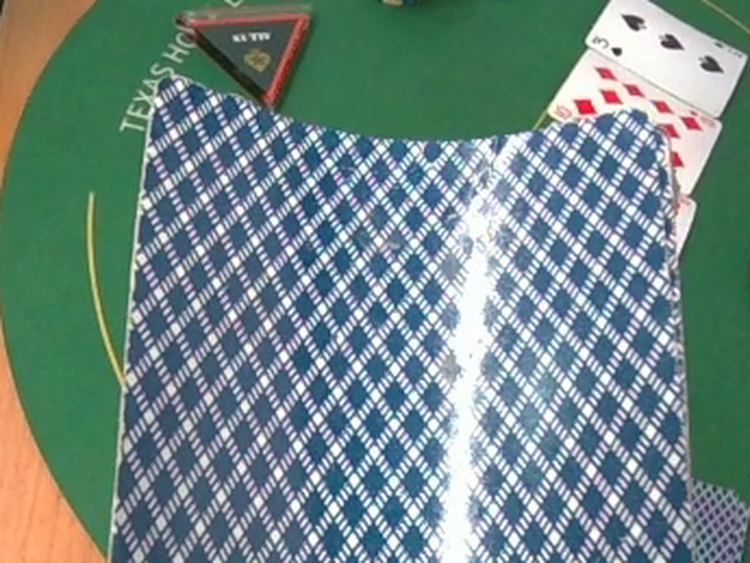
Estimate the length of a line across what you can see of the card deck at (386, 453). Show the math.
True size ≈ 5.2 cm
Endpoints: (118, 453), (688, 453)
Size in pixels = 688 − 118 = 570 px
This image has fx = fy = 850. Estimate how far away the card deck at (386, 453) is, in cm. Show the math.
Depth = focal length × true size ÷ size in pixels = 850 × 5.2 ÷ 570 = 7.8 cm
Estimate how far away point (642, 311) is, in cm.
8.4
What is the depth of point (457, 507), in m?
0.079
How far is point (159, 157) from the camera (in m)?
0.087
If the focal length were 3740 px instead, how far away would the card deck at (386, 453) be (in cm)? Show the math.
Depth = focal length × true size ÷ size in pixels = 3740 × 5.2 ÷ 570 = 34.1 cm
